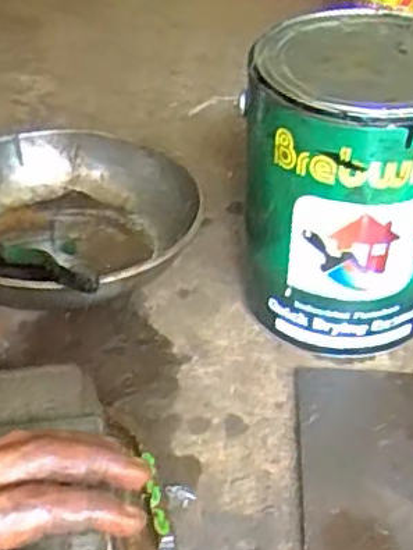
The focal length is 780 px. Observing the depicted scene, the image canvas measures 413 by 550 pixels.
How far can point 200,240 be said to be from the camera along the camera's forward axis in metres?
0.73

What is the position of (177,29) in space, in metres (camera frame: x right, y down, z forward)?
(-0.039, -0.326, 1.083)

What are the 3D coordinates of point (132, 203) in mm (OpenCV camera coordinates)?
(-72, -68, 767)

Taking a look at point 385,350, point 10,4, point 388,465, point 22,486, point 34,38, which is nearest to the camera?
point 22,486

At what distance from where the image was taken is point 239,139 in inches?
33.56

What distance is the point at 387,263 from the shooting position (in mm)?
543

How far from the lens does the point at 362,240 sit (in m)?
0.53

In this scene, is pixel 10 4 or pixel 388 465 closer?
pixel 388 465

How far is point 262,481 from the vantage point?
0.52 meters

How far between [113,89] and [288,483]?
25.38 inches

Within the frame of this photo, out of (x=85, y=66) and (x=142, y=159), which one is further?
(x=85, y=66)

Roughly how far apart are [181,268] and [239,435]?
0.661 ft

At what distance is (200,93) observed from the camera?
3.201 feet

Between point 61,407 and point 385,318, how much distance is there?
0.28 metres

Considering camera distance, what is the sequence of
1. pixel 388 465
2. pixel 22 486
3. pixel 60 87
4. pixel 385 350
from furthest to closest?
pixel 60 87, pixel 385 350, pixel 388 465, pixel 22 486

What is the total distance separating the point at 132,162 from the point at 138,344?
224 millimetres

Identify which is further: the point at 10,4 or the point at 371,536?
the point at 10,4

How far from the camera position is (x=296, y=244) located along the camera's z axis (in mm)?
551

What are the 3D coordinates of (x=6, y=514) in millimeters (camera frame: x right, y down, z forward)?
(-74, 88, 281)

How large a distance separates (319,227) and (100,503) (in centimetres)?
29.6

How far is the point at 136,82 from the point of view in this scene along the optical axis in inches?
39.92

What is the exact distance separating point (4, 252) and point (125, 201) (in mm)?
149

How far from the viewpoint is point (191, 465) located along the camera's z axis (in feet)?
1.75
